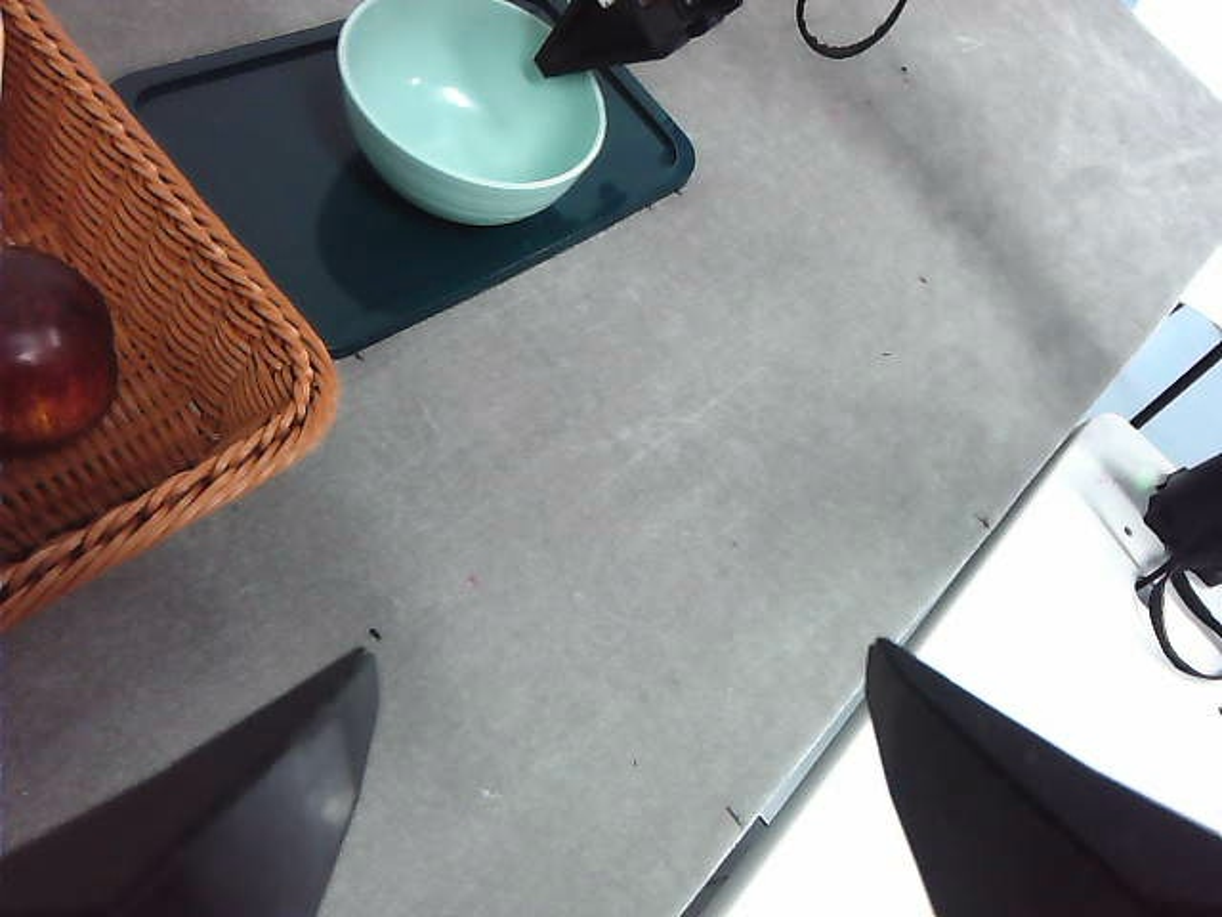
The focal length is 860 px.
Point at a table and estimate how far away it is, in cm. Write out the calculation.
Location: (632, 440)
Edges: (464, 306), (837, 723)
Apparent size = sqrt((837 - 464)^2 + (723 - 306)^2) = 559 px
True size ≈ 25.5 cm
Distance from the camera = focal length * true size / apparent size = 860 * 25.5 / 559 = 39.2 cm
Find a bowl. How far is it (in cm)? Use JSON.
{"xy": [468, 106], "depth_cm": 45.1}
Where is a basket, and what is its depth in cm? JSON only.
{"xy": [189, 365], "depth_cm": 32.8}
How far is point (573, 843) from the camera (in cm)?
32.3
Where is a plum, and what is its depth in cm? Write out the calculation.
Location: (48, 348)
Edges: (59, 260), (59, 442)
Apparent size = 442 - 260 = 182 px
True size ≈ 5.9 cm
Distance from the camera = focal length * true size / apparent size = 860 * 5.9 / 182 = 27.9 cm
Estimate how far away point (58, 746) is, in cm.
27.9
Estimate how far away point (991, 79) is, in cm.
67.4
